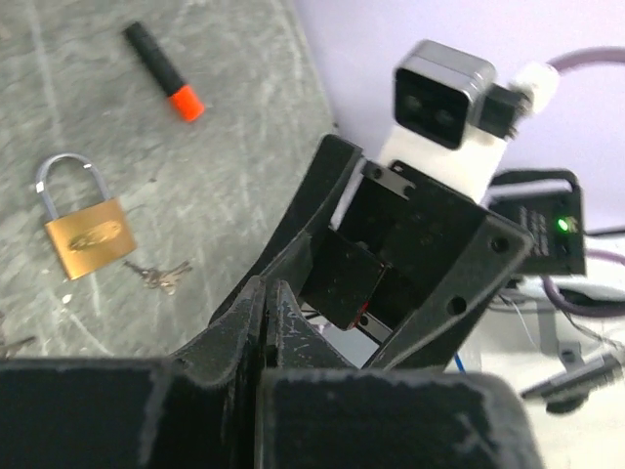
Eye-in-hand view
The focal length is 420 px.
[request] How big is the yellow padlock at (93, 239) along its longest side?
[reply] 99 mm.
[request] Can you tell whether the yellow padlock at (93, 239) is broader than 30 mm? (yes/no)
[reply] Yes.
[request] How far back from the lens is the orange-tipped marker at (182, 97)?
[reply] 443 mm.
[request] Estimate depth: the yellow padlock at (93, 239).
[reply] 355 mm.
